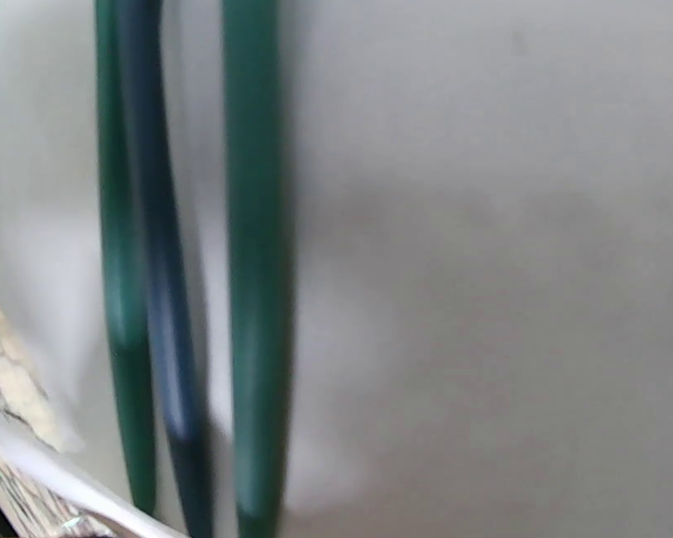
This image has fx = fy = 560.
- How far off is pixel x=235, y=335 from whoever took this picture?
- Somewhere near 0.080 m.
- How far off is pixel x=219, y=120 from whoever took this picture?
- Somewhere near 0.075 m.
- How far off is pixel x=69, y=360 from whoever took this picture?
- Somewhere near 0.135 m.
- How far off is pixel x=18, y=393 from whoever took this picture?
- Somewhere near 0.190 m.
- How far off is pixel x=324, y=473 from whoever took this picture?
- Somewhere near 0.080 m.
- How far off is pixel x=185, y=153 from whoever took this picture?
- Somewhere near 0.082 m.
